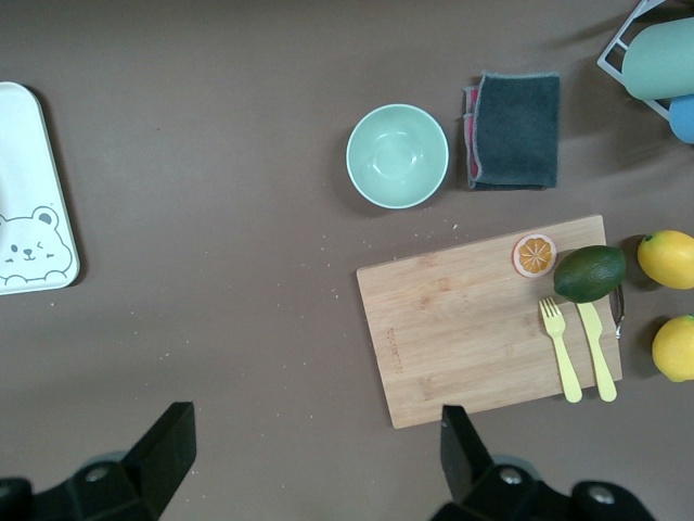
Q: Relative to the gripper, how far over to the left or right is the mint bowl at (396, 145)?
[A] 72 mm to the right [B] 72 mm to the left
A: A
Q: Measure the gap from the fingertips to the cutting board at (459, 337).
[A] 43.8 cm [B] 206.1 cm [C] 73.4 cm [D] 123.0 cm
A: A
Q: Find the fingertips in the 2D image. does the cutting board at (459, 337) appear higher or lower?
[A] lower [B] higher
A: B
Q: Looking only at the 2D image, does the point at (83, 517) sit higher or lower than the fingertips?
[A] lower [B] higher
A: A
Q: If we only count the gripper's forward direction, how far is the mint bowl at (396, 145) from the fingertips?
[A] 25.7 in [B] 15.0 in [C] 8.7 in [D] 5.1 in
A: B
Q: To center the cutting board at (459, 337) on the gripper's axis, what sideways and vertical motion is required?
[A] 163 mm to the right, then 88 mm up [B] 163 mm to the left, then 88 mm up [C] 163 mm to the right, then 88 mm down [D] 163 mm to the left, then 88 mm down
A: C
